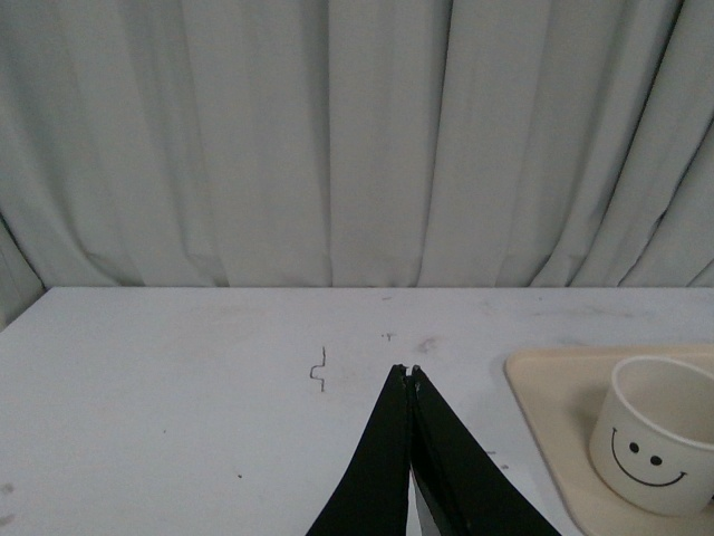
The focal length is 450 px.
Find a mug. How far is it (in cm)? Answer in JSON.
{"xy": [653, 434], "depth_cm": 30.4}
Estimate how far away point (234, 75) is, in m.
0.452
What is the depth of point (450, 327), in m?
0.551
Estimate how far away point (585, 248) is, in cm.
58.5
